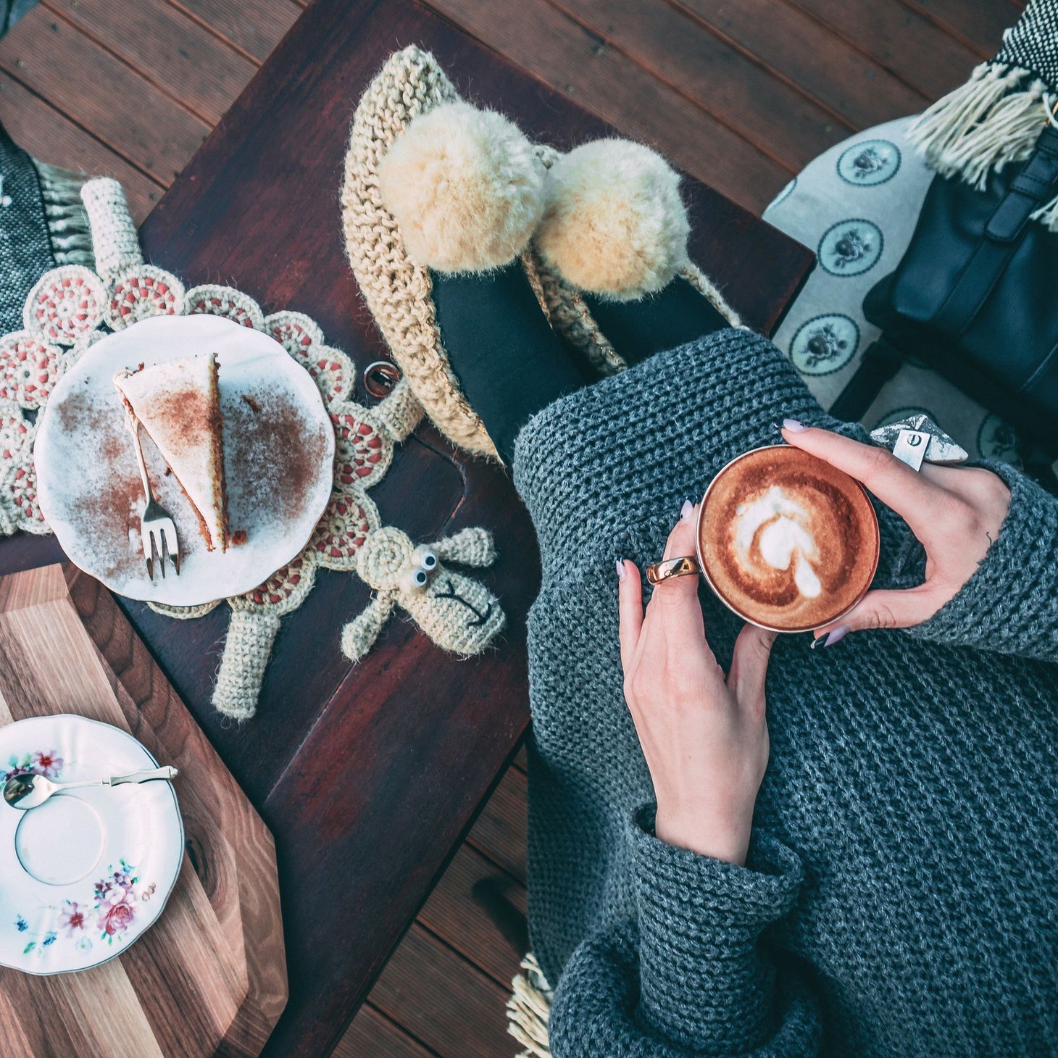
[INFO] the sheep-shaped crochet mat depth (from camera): 59.0 cm.
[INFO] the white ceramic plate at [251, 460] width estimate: 17.8 cm.
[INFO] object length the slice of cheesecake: 11.4 cm.
